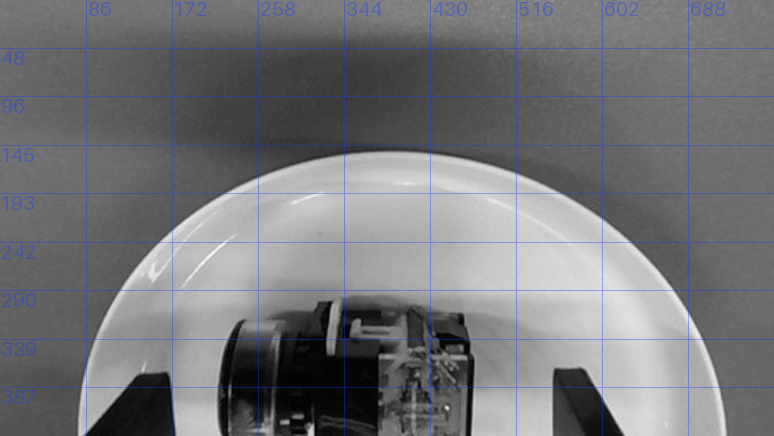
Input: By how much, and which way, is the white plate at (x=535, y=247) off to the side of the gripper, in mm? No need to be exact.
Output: 48 millimetres to the right, approximately.
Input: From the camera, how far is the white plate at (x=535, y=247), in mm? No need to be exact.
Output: Approximately 184 millimetres.
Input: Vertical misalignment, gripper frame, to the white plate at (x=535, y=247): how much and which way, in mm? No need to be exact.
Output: It's 29 millimetres up.
